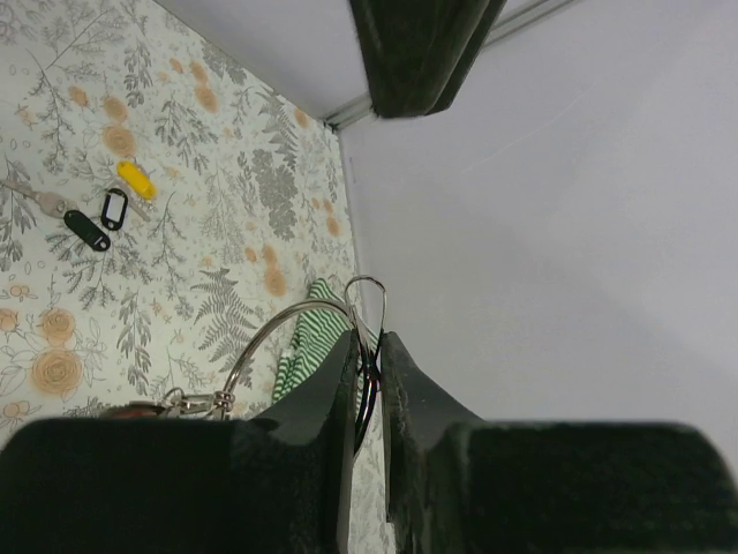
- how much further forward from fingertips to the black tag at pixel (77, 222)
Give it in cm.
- about 23.7 centimetres
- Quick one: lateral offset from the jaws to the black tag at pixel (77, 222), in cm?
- left: 28.4 centimetres
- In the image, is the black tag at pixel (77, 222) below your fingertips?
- no
